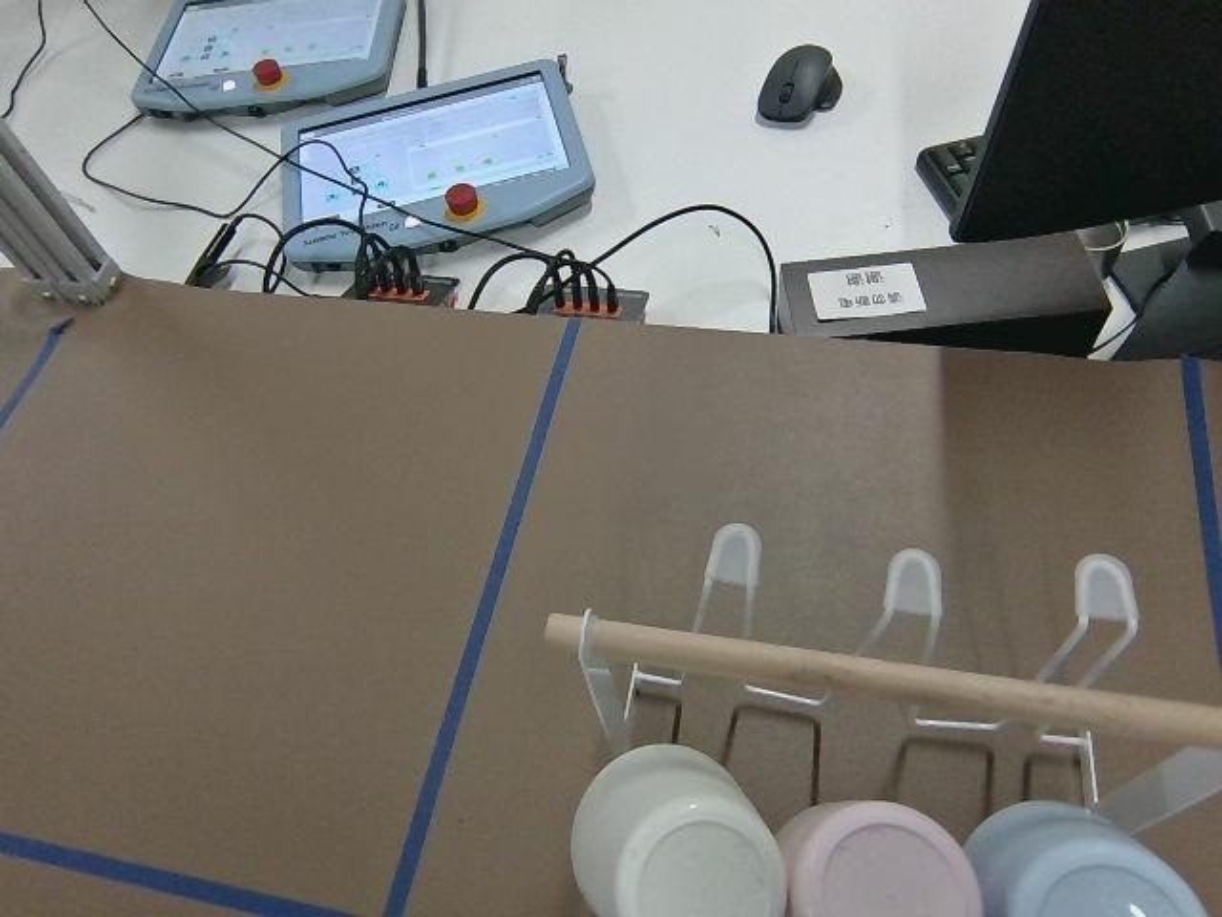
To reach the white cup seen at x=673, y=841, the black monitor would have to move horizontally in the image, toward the left.
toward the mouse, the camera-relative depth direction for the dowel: farther
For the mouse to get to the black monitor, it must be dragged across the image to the right.
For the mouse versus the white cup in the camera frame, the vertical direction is up.
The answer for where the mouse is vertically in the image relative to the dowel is up.
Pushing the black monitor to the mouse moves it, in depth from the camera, farther
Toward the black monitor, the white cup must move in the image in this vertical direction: up.
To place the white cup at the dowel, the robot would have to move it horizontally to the right in the image.
